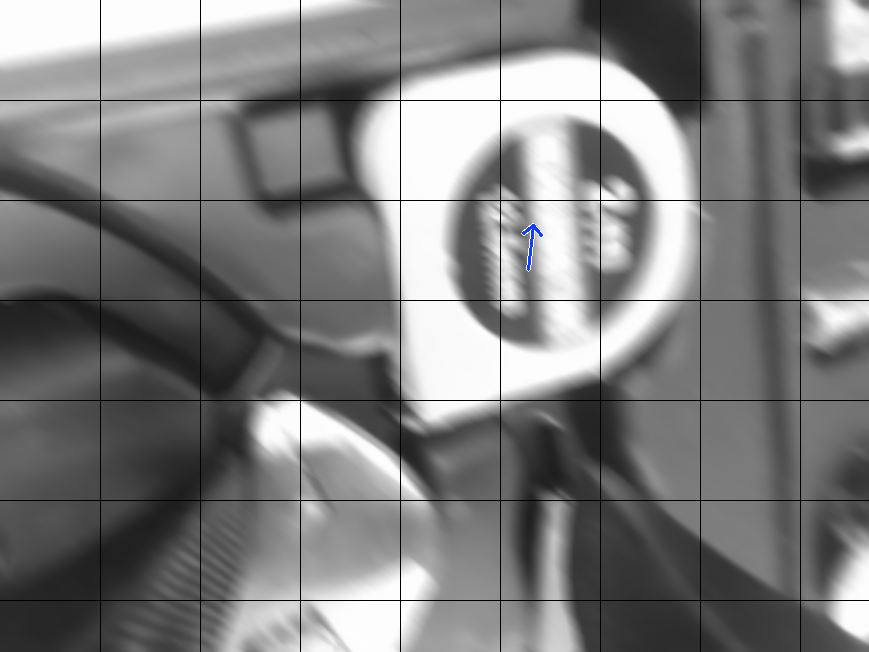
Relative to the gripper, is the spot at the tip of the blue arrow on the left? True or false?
False
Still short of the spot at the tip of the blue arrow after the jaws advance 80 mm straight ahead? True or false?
False
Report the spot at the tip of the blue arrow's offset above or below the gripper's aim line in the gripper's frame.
44 mm up
